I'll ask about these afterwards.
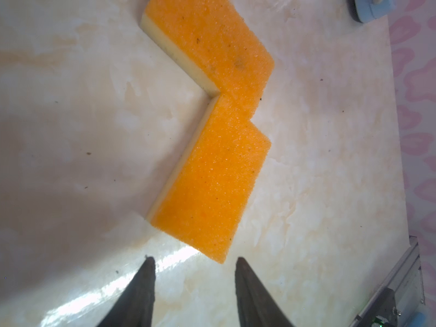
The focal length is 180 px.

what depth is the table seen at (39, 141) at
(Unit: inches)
About 3.8 inches.
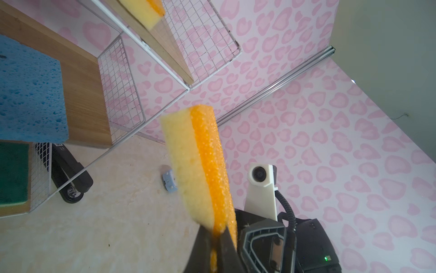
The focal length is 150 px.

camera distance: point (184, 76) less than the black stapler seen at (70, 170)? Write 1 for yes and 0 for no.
1
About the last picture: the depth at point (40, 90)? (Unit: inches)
Roughly 6.9 inches from the viewpoint.
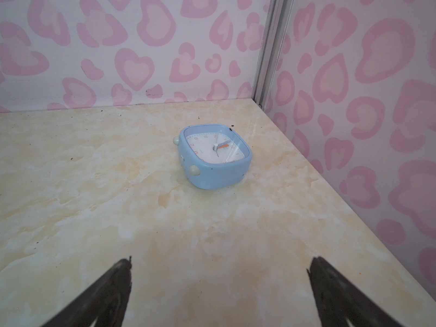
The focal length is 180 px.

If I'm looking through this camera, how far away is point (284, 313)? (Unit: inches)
Point (284, 313) sits about 6.3 inches away.
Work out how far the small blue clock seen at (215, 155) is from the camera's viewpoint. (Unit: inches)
Roughly 9.5 inches.
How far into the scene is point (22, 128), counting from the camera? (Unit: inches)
Looks like 11.9 inches.
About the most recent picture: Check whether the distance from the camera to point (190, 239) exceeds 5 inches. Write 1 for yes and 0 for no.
1
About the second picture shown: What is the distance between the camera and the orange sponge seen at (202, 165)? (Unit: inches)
Looks like 3.1 inches.
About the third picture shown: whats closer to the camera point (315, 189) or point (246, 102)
point (315, 189)
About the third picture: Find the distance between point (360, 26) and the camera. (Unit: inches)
Approximately 10.3 inches.
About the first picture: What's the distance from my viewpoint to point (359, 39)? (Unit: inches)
14.7 inches from the camera.
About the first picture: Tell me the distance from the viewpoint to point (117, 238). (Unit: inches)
Approximately 4.8 inches.
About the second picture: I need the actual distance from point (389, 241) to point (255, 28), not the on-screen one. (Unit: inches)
Around 33.3 inches, point to point.
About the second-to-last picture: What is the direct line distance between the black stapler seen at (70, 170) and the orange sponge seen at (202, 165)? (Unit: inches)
Approximately 16.8 inches.
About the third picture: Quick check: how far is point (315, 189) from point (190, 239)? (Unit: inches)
They're about 7.5 inches apart.
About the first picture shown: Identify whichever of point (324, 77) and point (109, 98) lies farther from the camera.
Point (324, 77) is the more distant one.
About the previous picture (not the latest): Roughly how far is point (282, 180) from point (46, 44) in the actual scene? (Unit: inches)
Around 32.5 inches.
